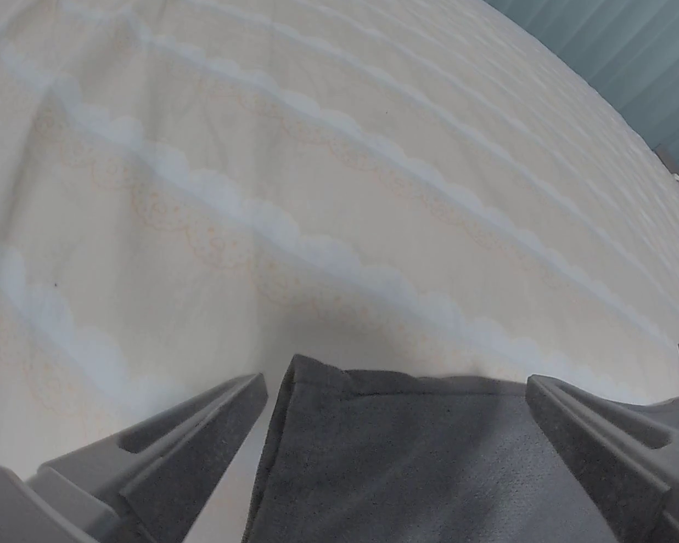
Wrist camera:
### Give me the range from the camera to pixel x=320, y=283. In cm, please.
11.4

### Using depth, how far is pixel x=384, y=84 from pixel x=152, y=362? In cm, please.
21.2

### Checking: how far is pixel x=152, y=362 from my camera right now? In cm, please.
8.8

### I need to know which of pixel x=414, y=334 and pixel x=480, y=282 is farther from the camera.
pixel x=480, y=282

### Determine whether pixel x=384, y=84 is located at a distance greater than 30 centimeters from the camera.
no

